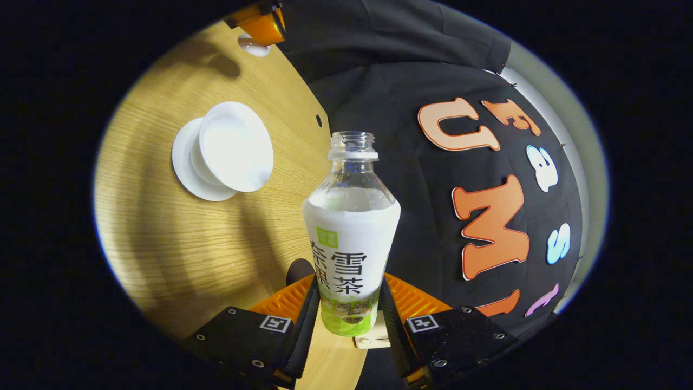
(1) The point at (387, 93) is further than the point at (366, 294) by how much?
Solution: 15.4 inches
(2) please estimate depth for the point at (381, 101)
Solution: 19.9 inches
(3) Taking 1 inch as the threshold, is the point at (270, 320) beyond it from the camera?
Solution: yep
